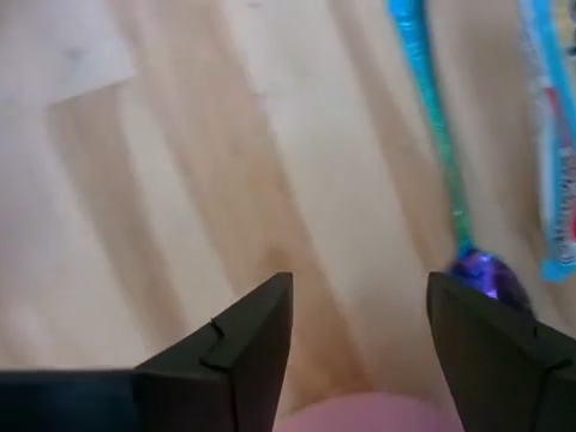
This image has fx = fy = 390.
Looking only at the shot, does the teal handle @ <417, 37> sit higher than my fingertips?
Yes.
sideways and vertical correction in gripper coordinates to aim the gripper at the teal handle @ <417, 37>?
Right 3.0cm and up 7.3cm.
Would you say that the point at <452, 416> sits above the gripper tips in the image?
No.
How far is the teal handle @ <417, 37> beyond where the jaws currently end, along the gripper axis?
9.6cm.
